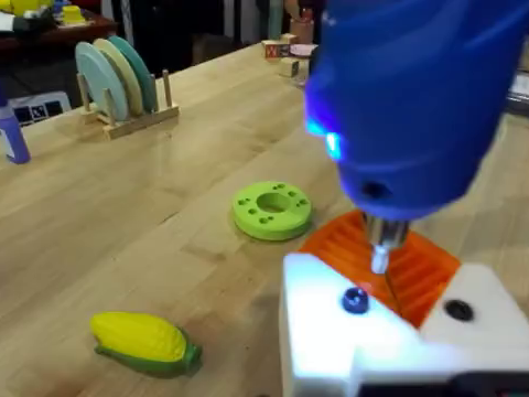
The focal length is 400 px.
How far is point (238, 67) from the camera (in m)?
0.87
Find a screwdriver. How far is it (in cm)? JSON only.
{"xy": [413, 100], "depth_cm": 8.1}
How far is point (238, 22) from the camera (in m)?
2.86
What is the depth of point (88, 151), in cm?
55.4
